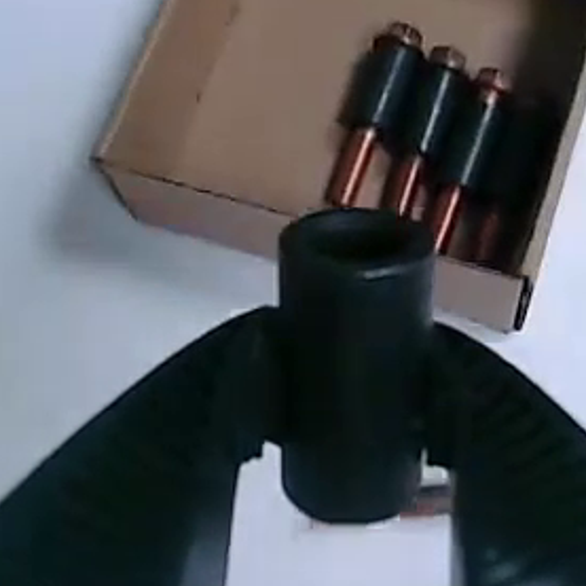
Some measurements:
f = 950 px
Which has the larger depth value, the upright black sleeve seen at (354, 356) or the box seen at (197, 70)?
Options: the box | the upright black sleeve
the box
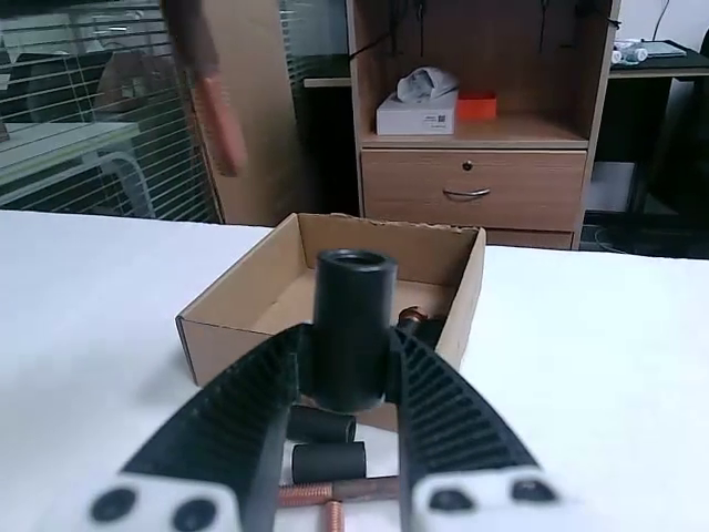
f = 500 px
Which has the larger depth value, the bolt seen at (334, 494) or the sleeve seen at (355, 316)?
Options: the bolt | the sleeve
the bolt
